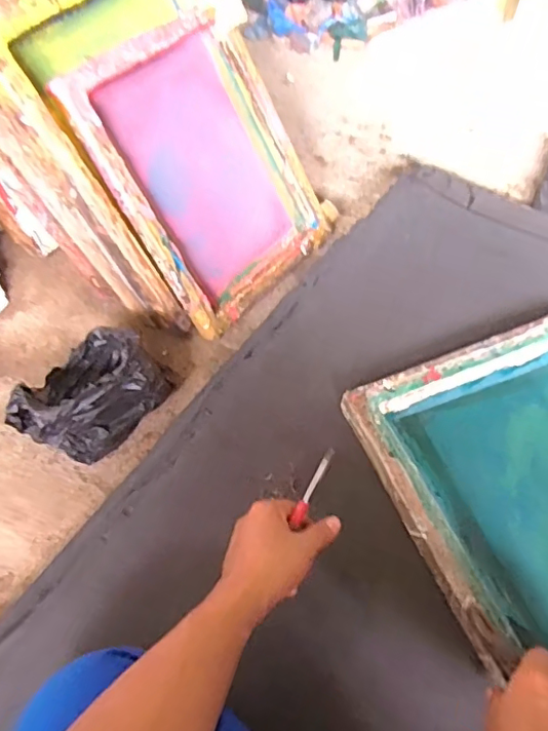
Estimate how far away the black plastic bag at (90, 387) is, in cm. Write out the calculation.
Opposite edges: (20, 433), (139, 336)
Actual size ≈ 20.2 cm
Size in pixels = √((139 − 20)² + (433 − 336)²) = 154 px
Focal length ≈ 580 px
Distance = focal length × actual size ÷ size in pixels = 580 × 20.2 ÷ 154 = 76.1 cm
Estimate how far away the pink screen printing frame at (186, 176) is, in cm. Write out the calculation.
Opposite edges: (125, 41), (274, 280)
Actual size ≈ 40.2 cm
Size in pixels = √((274 − 125)² + (280 − 41)²) = 282 px
Distance = focal length × actual size ÷ size in pixels = 580 × 40.2 ÷ 282 = 82.7 cm
